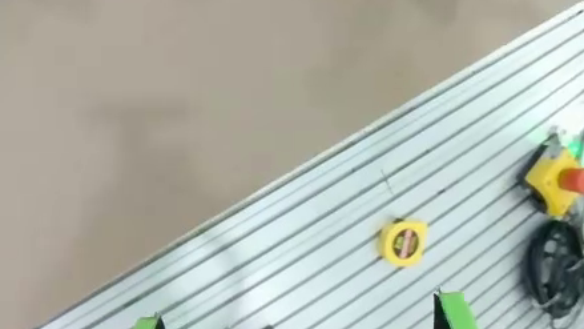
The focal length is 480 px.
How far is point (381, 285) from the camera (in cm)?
62.6
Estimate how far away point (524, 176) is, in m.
0.679
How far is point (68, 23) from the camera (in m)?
0.347
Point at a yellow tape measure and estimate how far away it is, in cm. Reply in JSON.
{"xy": [403, 241], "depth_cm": 60.1}
